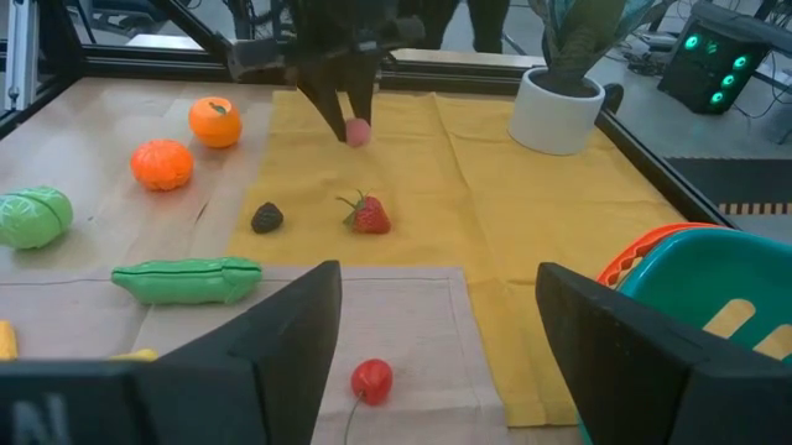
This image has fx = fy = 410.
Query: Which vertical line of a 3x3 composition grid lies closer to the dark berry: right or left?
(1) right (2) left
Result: (2)
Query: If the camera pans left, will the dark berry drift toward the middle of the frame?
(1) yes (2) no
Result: (1)
